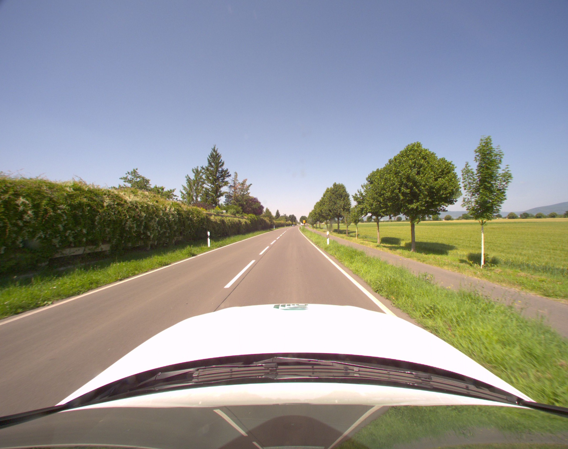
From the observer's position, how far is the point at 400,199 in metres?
16.4

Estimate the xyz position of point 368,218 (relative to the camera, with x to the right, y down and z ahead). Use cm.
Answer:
(972, -52, 2570)

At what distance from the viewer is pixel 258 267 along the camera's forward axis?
755 cm

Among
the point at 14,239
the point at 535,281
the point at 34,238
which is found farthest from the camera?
the point at 535,281

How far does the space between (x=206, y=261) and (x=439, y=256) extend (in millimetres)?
16086

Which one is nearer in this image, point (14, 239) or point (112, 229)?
point (14, 239)

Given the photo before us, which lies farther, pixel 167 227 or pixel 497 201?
pixel 167 227

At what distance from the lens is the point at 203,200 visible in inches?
1442

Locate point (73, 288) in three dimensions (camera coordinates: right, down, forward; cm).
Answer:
(-522, 157, 516)

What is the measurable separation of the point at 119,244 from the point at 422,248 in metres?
23.1

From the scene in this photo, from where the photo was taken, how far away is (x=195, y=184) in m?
41.5

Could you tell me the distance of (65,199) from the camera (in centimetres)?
699

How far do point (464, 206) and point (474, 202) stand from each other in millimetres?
473

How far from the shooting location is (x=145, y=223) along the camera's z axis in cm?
1075

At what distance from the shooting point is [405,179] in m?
14.9

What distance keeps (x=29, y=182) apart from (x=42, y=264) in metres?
2.54

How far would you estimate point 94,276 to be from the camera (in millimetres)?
6145

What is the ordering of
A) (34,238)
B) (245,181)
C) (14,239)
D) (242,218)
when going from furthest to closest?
1. (245,181)
2. (242,218)
3. (34,238)
4. (14,239)

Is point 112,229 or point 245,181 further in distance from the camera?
point 245,181

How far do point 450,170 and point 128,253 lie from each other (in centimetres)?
2021

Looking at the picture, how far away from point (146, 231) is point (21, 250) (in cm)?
471

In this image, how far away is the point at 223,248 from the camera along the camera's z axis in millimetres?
14581

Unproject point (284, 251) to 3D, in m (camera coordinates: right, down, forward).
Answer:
(-0.20, 1.59, 12.25)
